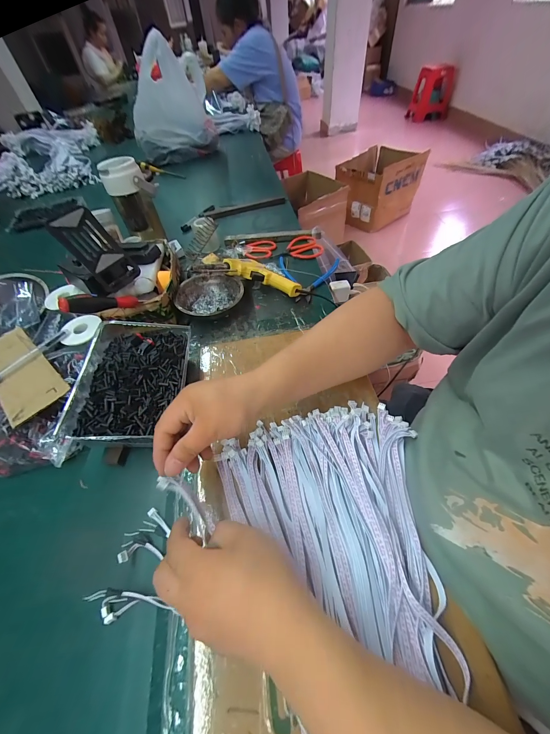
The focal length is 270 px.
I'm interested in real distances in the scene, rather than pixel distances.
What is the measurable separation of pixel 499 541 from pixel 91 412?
1.460 feet

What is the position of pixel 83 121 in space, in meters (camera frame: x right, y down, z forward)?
(-0.903, -1.155, 1.264)

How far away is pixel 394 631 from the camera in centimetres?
23.1

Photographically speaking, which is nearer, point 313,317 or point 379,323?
point 379,323

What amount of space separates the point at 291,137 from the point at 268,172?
3.237ft

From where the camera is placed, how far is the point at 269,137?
154.2cm

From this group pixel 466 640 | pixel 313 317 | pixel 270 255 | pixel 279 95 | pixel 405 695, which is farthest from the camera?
pixel 279 95

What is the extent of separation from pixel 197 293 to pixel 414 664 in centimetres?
57.5

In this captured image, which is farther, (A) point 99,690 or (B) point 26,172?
(B) point 26,172

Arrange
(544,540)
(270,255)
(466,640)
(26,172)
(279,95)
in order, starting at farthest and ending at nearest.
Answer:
(279,95)
(26,172)
(270,255)
(466,640)
(544,540)

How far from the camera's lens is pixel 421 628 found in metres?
0.23

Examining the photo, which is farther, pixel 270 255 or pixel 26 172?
pixel 26 172

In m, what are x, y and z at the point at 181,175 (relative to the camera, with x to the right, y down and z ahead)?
(-0.329, -0.672, 0.944)

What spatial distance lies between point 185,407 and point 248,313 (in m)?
0.29

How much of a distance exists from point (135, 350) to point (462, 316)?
1.352ft

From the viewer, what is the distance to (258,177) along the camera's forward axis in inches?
37.52

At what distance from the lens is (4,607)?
0.28 m

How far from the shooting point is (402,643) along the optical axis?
231mm

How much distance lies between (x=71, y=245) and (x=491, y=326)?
20.95 inches

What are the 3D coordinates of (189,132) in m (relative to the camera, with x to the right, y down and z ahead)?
(-0.310, -0.854, 0.978)

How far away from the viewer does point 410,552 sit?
0.890 feet

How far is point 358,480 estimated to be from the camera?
0.969 ft

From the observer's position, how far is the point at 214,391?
0.925ft
